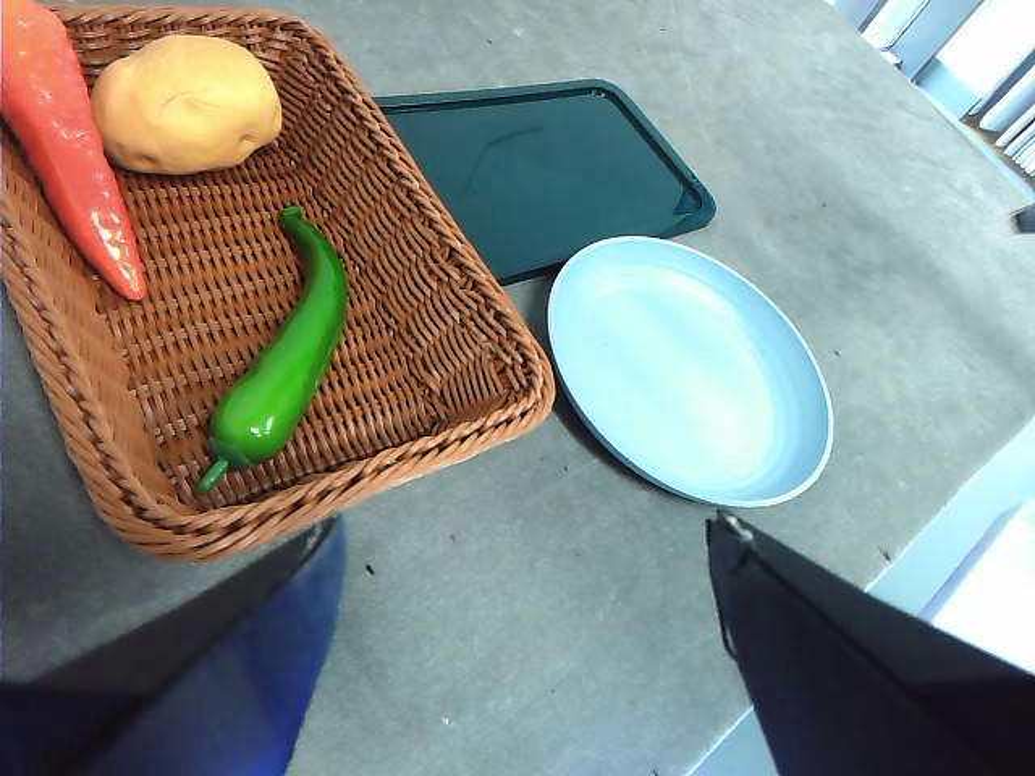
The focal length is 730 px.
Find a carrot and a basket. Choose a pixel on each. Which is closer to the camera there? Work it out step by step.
Carrot: pixel (65, 154), depth ~ 32.5 cm
Basket: pixel (435, 324), depth ~ 38.1 cm
Comparison: 32.5 < 38.1
Closer: carrot
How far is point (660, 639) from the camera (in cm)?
36.7
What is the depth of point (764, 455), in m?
0.456
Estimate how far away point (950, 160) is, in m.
0.831
